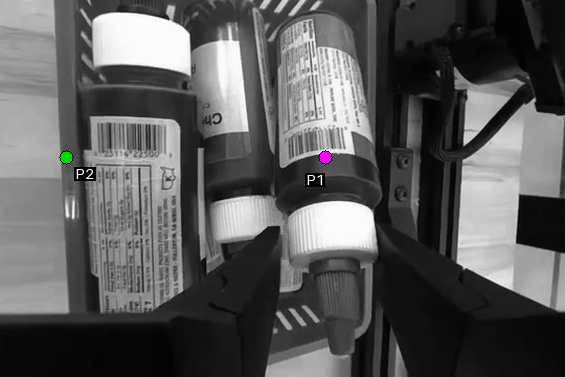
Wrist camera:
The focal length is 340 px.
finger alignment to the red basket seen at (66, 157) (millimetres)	79 left, 29 up
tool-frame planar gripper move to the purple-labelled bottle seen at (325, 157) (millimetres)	4 left, 28 up
